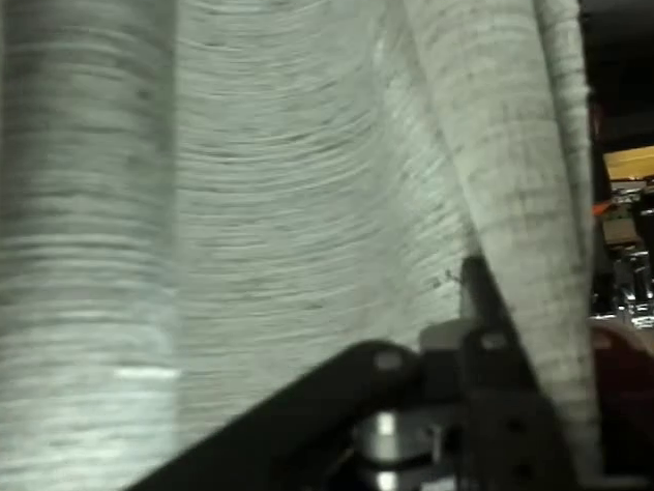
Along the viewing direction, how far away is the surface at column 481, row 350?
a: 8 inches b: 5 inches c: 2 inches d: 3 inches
b
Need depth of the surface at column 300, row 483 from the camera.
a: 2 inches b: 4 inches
b
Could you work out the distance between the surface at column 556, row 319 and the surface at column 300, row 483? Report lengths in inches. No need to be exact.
2 inches
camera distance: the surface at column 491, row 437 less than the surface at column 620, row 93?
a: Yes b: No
a
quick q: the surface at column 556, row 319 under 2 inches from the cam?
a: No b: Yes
a
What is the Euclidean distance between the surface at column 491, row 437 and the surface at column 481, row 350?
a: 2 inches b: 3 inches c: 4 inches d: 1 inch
d
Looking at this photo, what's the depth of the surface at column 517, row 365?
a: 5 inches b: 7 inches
a
